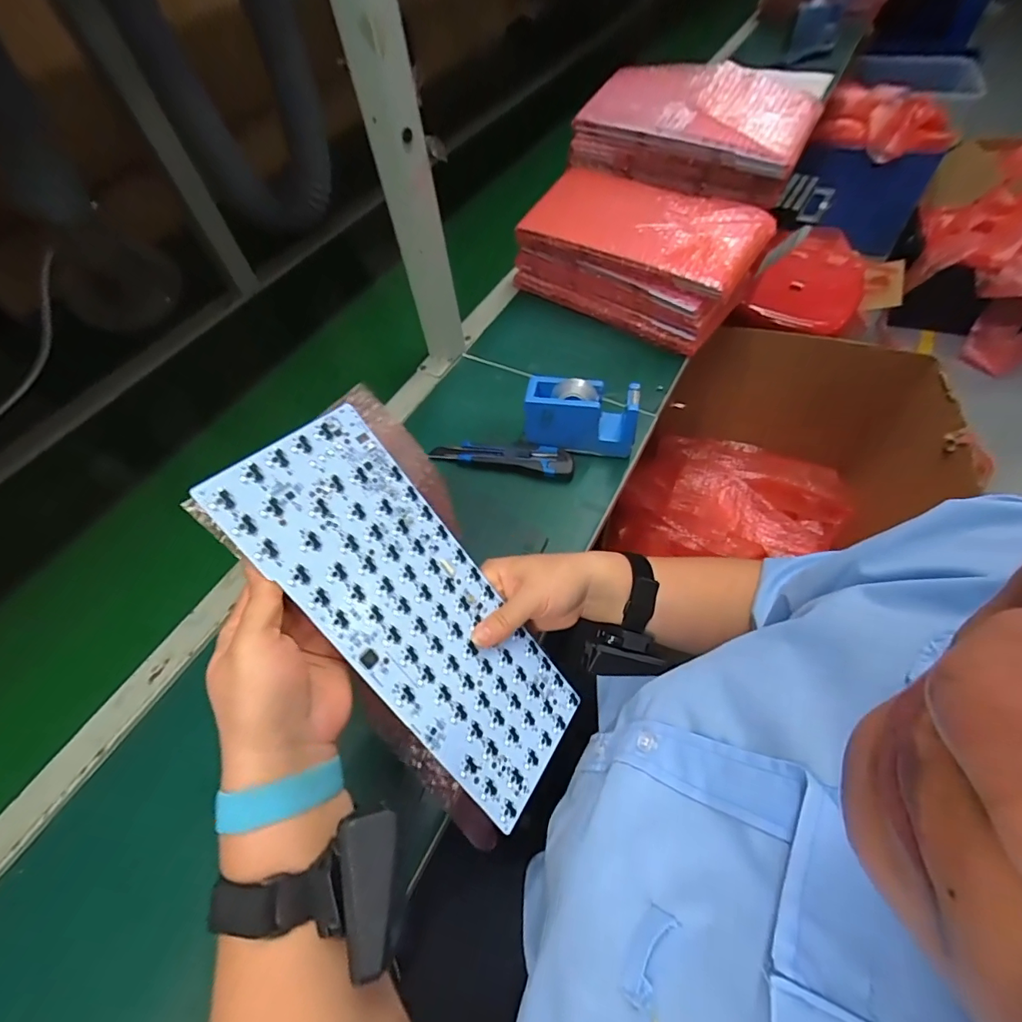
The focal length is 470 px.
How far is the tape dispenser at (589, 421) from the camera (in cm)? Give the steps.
Endpoints: (523, 411), (638, 420)
True size ≈ 13.4 cm
Apparent size = √((638 − 523)² + (420 − 411)²) = 115 px
Distance from the camera = focal length × true size ÷ apparent size = 470 × 13.4 ÷ 115 = 54.8 cm
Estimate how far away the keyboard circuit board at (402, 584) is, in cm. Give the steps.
Endpoints: (221, 470), (521, 816)
True size ≈ 33.2 cm
Apparent size = √((521 − 221)² + (816 − 470)²) = 458 px
Distance from the camera = focal length × true size ÷ apparent size = 470 × 33.2 ÷ 458 = 34.1 cm
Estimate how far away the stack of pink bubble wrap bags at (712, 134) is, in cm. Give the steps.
Endpoints: (585, 104), (800, 155)
True size ≈ 32.8 cm
Apparent size = √((800 − 585)² + (155 − 104)²) = 221 px
Distance from the camera = focal length × true size ÷ apparent size = 470 × 32.8 ÷ 221 = 69.8 cm
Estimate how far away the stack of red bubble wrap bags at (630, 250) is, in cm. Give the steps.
Endpoints: (533, 206), (746, 293)
True size ≈ 34.1 cm
Apparent size = √((746 − 533)² + (293 − 206)²) = 230 px
Distance from the camera = focal length × true size ÷ apparent size = 470 × 34.1 ÷ 230 = 69.7 cm
